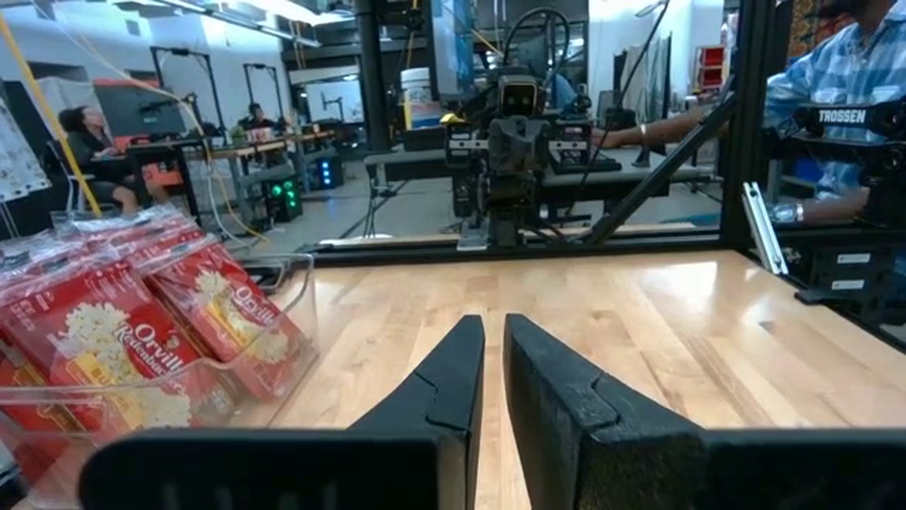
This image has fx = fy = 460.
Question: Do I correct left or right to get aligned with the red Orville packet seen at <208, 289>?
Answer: left

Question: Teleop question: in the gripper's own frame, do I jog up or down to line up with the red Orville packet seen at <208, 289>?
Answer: down

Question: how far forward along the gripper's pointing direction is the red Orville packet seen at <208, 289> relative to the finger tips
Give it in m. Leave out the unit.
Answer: 0.297

